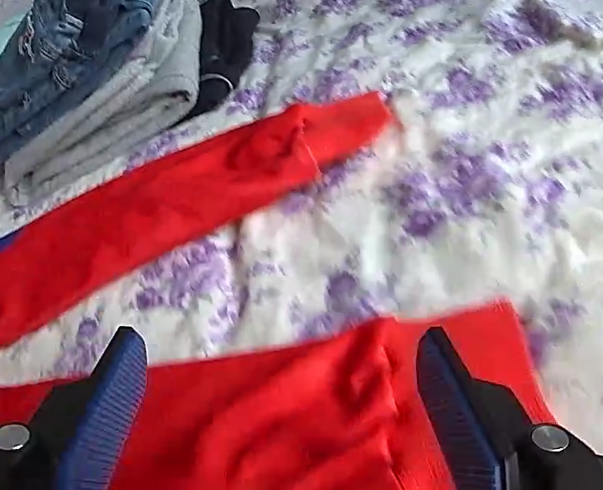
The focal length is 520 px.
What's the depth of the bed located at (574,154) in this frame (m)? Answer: 0.224 m
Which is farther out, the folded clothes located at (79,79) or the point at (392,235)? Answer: the folded clothes located at (79,79)
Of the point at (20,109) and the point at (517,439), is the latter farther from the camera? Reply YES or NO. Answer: NO
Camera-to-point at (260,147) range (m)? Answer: 0.325 m
